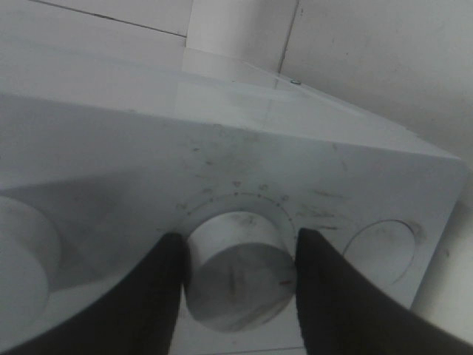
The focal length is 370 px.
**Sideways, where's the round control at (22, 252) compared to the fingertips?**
It comes to 5.6cm left.

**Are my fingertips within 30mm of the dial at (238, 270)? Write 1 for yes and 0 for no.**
1

